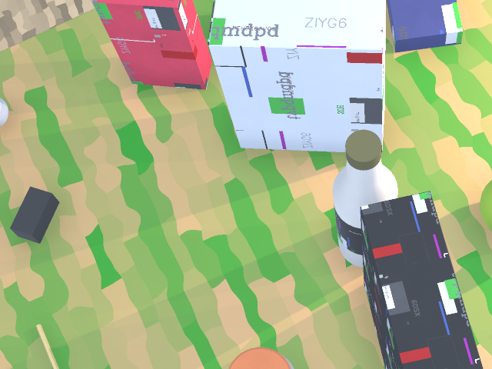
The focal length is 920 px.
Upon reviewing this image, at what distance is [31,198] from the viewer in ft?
3.339

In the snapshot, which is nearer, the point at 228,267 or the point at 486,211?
the point at 486,211

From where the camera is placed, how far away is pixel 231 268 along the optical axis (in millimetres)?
982

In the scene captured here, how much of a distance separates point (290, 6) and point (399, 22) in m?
0.239

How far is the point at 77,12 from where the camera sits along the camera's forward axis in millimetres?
2169

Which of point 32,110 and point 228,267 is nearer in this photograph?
point 228,267

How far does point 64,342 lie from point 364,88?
0.412m

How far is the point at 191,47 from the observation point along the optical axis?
0.990m

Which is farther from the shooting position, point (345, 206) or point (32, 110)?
point (32, 110)

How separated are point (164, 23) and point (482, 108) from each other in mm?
362

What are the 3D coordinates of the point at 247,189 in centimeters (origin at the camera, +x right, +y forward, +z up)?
(0.2, 101.6, -0.6)

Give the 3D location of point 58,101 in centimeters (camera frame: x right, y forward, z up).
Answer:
(-22.4, 109.6, 10.0)

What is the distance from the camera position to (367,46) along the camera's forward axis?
2.687 feet

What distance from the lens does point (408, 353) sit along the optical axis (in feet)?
2.319

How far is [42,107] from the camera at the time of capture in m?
1.095

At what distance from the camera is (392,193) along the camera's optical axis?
832mm

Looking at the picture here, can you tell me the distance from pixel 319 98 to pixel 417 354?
304 millimetres
